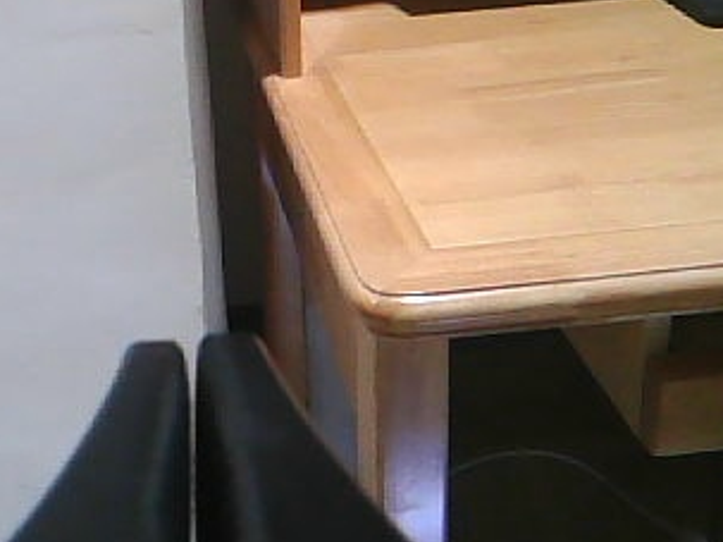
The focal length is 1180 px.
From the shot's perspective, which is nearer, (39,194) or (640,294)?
(640,294)

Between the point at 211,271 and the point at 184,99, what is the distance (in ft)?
0.462

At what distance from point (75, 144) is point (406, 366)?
31.7 centimetres

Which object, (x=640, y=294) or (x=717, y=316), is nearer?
(x=640, y=294)

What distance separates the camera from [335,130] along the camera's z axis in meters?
0.725

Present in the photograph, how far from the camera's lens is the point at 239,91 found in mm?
935

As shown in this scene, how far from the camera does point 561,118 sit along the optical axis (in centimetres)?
73.3

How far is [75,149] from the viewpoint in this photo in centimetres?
78.9

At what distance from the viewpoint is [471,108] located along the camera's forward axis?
2.453ft

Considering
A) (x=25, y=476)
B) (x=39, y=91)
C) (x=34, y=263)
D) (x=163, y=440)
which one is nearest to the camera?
(x=163, y=440)

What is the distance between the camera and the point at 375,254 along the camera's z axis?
58.8 centimetres

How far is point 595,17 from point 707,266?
362 mm

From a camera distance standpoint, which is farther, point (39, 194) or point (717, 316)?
point (39, 194)

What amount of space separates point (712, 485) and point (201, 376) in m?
1.543

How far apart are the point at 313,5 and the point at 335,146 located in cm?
28.4

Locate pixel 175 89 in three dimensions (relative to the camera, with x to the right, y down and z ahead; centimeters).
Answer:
(-12.4, -12.1, 78.5)

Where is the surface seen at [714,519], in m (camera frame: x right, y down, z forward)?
(0.406, 0.284, 1.529)

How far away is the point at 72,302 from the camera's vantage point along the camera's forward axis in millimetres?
846

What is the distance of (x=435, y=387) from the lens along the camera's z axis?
0.603 meters

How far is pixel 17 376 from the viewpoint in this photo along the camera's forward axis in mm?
865

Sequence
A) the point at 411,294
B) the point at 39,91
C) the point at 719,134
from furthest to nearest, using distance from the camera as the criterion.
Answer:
1. the point at 39,91
2. the point at 719,134
3. the point at 411,294

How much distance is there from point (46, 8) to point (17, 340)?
0.829ft

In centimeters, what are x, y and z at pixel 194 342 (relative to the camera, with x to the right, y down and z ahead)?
(-12.3, 5.4, 88.2)
